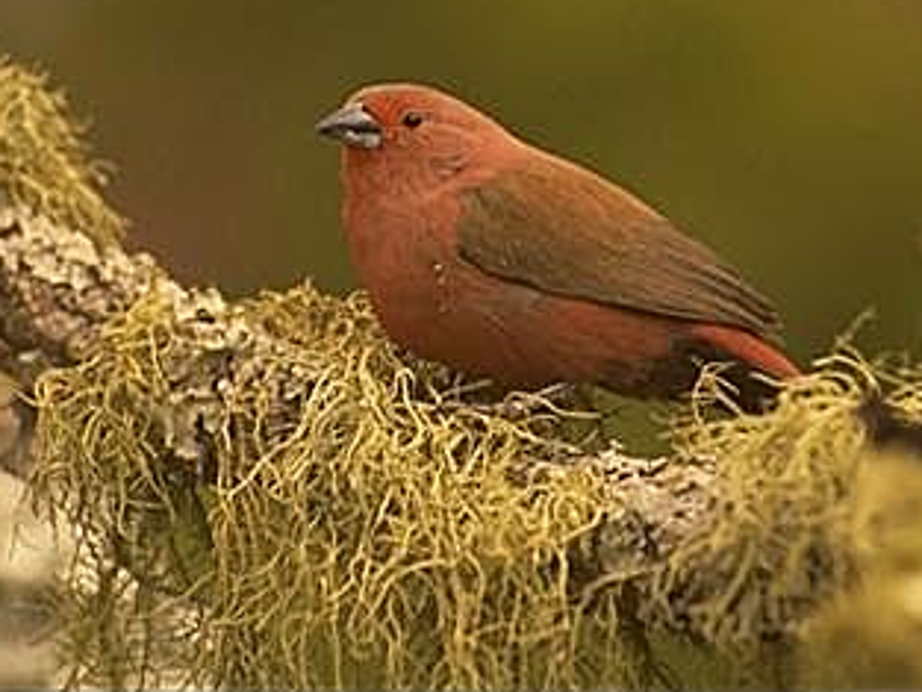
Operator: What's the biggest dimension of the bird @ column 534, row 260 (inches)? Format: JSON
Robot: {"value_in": 3.9}
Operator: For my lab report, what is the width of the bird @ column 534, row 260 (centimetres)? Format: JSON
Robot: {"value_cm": 4.4}
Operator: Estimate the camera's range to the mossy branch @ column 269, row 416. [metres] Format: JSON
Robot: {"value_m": 0.702}
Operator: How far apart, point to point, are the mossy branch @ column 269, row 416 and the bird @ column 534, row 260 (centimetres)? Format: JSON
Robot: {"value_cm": 6.1}
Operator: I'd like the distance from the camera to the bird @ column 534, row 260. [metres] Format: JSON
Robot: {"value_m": 0.722}
